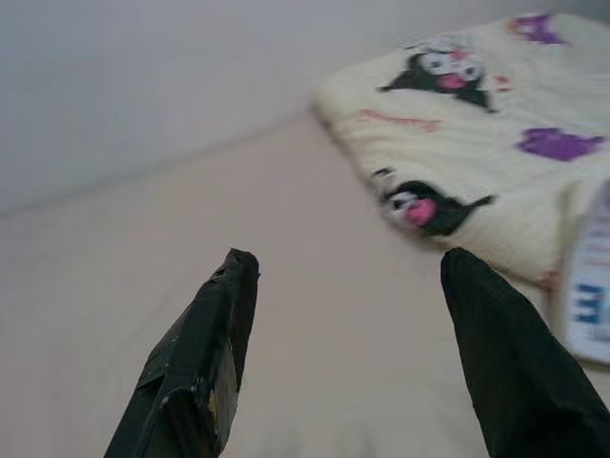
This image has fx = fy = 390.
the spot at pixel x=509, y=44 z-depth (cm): 81
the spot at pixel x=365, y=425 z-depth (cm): 40
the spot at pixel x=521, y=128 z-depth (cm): 62
